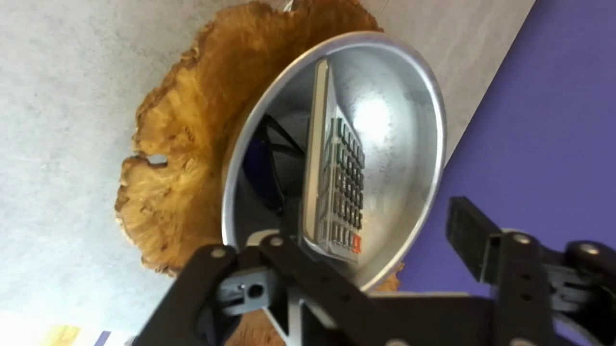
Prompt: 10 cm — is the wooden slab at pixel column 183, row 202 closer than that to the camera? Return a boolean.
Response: False

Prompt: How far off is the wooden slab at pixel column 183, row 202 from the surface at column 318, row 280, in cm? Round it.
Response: About 14 cm.

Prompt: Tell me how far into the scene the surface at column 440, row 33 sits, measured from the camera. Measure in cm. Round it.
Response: About 39 cm.

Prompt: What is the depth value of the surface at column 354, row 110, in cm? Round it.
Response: About 29 cm.

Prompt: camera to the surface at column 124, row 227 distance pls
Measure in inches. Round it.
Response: About 8 in.

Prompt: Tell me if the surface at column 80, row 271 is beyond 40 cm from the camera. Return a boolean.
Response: False

